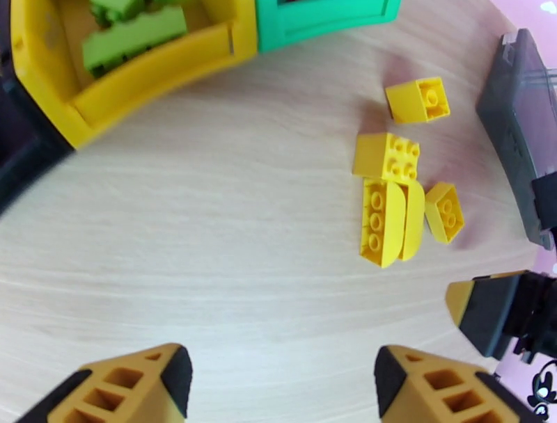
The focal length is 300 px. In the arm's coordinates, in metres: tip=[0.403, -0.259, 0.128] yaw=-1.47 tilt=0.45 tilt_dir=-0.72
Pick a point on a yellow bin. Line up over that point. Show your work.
Yellow bin: at (161, 62)
Going straight down, the gripper lands at: (225, 258)
Offset right in the picture ≈ -0.041 m
Offset up in the picture ≈ 0.120 m
Picture right, in the arm's axes = (cos(yaw), sin(yaw)) = (cos(-1.47), sin(-1.47)) = (0.101, -0.995)
Picture up, in the arm's axes = (-sin(yaw), cos(yaw)) = (0.995, 0.101)
Move = offset right × picture right + offset up × picture up = -0.041 × (0.101, -0.995) + 0.120 × (0.995, 0.101) = (0.115, 0.053) m
Goal = tip + move = (0.403, -0.259) + (0.115, 0.053) = (0.518, -0.206) m
Distance to move = √(0.115² + 0.053²) = 0.127 m
Lined up before moving (within 0.02 m)? 0.127 ≥ 0.02, so no
